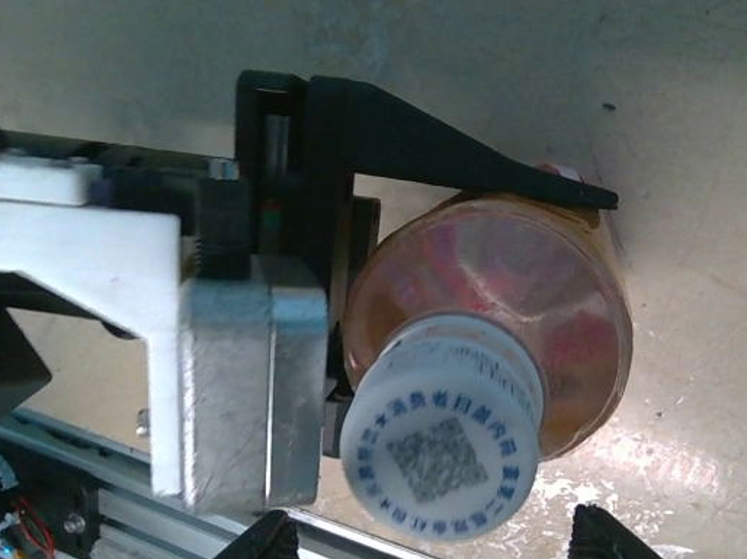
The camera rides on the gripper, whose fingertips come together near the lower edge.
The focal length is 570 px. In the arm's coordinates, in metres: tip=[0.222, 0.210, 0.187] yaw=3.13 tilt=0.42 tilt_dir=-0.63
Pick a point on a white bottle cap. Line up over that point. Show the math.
White bottle cap: at (438, 439)
Going straight down, the gripper lands at: (436, 539)
Gap right in the picture ~ 0.004 m
Gap up in the picture ~ 0.022 m
Picture right, in the arm's axes = (cos(yaw), sin(yaw)) = (cos(3.13), sin(3.13)) = (-1.000, 0.012)
Picture up, in the arm's axes = (-sin(yaw), cos(yaw)) = (-0.012, -1.000)
Move = gap right * picture right + gap up * picture up = 0.004 * (-1.000, 0.012) + 0.022 * (-0.012, -1.000) = (-0.004, -0.022) m
Target = tip + move = (0.222, 0.210) + (-0.004, -0.022) = (0.218, 0.188) m
Distance to move = sqrt((-0.004)**2 + (-0.022)**2) = 0.022 m
Already lined up (within 0.02 m)? 0.022 >= 0.02, so no
